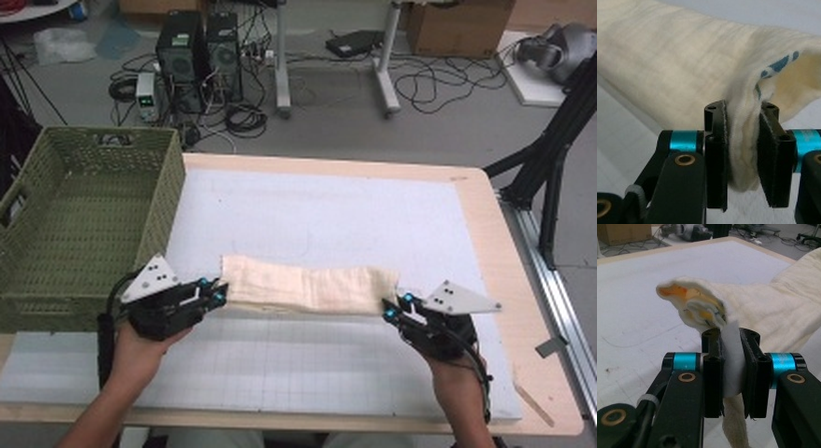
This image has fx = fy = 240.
From where the picture was taken, point (770, 152) is about 3.1 in away.
The z-distance from the camera to point (810, 144) is 3.0 in.
The z-distance from the camera to point (634, 206) is 2.3 in.
Between point (762, 3) and point (597, 100), the nearer to the camera turns out to be point (597, 100).
The image puts point (614, 210) at a depth of 2.1 in.
